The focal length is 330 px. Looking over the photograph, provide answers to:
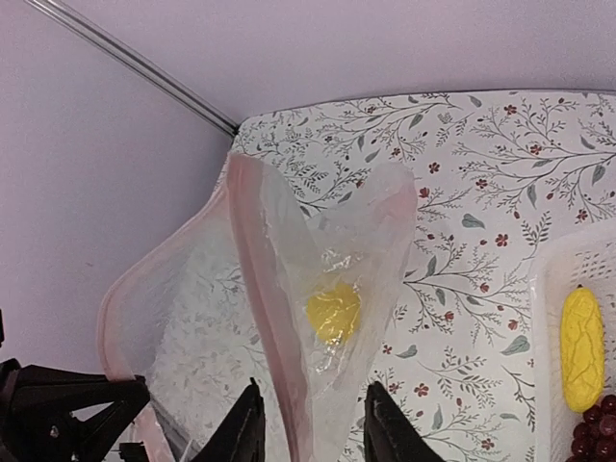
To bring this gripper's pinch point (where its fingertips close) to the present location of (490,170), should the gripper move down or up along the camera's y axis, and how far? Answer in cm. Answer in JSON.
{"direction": "up", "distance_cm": 12.8}

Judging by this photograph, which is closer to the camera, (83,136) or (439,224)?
(439,224)

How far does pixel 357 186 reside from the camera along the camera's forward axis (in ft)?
1.64

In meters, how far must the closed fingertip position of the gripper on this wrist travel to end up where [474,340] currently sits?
0.30

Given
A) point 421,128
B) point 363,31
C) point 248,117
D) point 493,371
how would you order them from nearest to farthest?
point 493,371, point 363,31, point 421,128, point 248,117

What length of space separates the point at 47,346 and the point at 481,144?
866 mm

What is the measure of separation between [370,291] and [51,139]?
64.3 centimetres

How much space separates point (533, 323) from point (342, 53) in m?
0.46

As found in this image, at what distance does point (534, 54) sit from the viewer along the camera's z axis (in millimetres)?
325

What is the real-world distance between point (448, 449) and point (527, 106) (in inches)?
17.87

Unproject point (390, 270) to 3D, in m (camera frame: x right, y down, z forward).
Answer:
(0.106, 0.054, 0.419)

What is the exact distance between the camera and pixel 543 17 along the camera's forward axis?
26.8 centimetres

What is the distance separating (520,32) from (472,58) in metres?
0.09

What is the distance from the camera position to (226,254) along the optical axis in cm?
62.9

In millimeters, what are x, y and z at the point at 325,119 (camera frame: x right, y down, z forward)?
(31, -206, 595)

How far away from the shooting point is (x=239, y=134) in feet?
2.50

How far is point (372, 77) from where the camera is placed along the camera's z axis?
505 millimetres

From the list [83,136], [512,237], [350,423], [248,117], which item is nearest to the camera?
[512,237]

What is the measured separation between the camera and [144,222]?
672mm

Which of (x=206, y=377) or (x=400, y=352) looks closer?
(x=400, y=352)

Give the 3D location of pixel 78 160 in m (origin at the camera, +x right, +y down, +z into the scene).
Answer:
(-0.467, -0.139, 0.541)

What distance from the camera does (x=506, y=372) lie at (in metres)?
0.29

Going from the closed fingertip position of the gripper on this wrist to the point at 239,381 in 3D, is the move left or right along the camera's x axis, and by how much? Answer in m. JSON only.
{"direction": "left", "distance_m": 0.119}

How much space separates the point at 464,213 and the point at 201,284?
1.675 ft

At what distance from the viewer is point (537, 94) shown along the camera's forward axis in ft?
1.19

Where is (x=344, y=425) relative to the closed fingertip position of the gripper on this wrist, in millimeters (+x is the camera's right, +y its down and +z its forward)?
(43, 202, 278)
